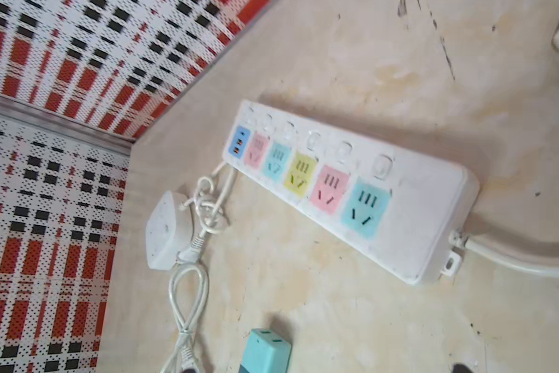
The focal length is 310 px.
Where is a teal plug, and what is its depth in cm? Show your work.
Pixel: (265, 362)
Endpoints: (242, 358), (287, 371)
Span in pixels = √((287 − 242)² + (371 − 358)²) = 47 px
Physical span ≈ 4.4 cm
Distance = focal length × physical span ÷ span in pixels = 310 × 4.4 ÷ 47 = 29.0 cm
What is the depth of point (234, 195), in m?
0.423
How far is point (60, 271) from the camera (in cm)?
68.2
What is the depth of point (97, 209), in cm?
76.4
